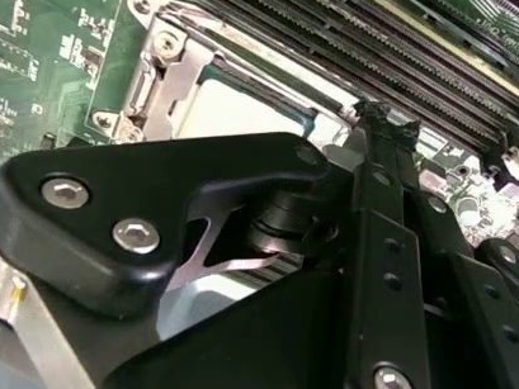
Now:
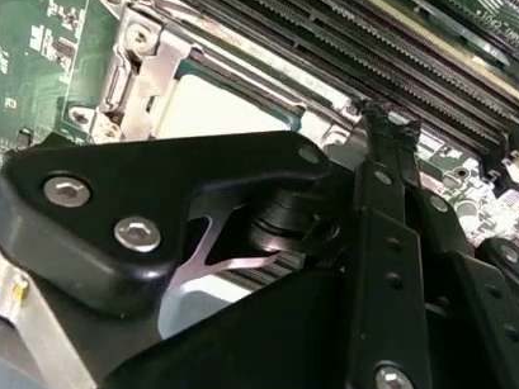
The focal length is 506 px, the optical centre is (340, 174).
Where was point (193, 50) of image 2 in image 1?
[215, 56]
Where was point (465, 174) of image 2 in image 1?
[466, 171]
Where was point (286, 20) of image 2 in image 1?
[302, 29]
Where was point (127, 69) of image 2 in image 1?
[152, 74]
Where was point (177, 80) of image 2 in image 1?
[199, 85]
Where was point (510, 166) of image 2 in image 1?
[509, 162]
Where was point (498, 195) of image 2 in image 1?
[498, 189]
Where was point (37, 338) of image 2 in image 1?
on the gripper
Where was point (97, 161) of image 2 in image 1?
on the gripper
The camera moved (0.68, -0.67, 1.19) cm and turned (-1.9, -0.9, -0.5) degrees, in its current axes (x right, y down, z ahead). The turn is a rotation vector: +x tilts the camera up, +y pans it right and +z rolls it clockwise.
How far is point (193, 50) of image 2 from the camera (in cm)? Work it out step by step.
Same point in image 1: (215, 56)
Lens distortion: small
With the camera's turn undone = (215, 56) rotated by (1.9, 0.9, 0.5) degrees = (224, 38)
Parallax in x = 224 - 193 = 31 px
Pixels from centre = 224 - 340 = -116 px
Depth = (focal length * move right - pixels from centre * move ahead) / parallax = (506 * 0.68 - (-116) * 1.19) / 31 = (344.08 - (-138.04)) / 31 = 482.12 / 31 = 15.6 cm
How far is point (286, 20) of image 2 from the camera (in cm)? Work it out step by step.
Same point in image 1: (302, 29)
Lens distortion: small
With the camera's turn undone = (302, 29) rotated by (1.9, 0.9, 0.5) degrees = (311, 11)
Parallax in x = 311 - 286 = 25 px
Pixels from centre = 311 - 340 = -29 px
Depth = (focal length * move right - pixels from centre * move ahead) / parallax = (506 * 0.68 - (-29) * 1.19) / 25 = (344.08 - (-34.51)) / 25 = 378.59 / 25 = 15.1 cm
